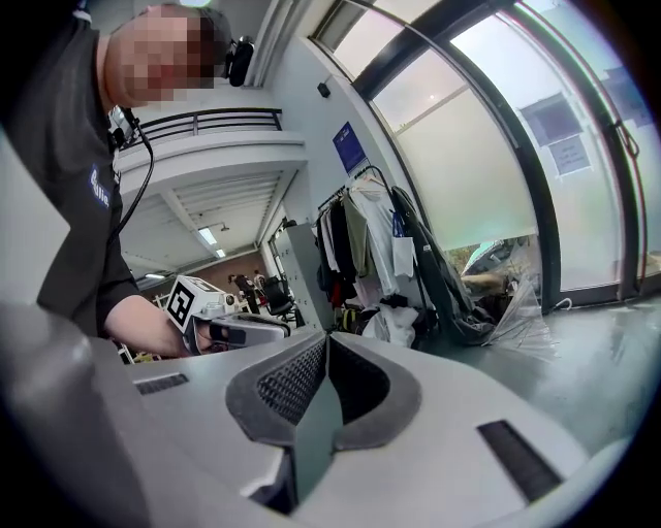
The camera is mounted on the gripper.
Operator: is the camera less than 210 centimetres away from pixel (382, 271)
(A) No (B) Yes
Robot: B
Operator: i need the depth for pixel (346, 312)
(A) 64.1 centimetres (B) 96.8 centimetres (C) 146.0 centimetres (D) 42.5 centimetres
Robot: C
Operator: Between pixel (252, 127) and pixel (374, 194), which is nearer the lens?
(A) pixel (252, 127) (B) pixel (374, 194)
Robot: B
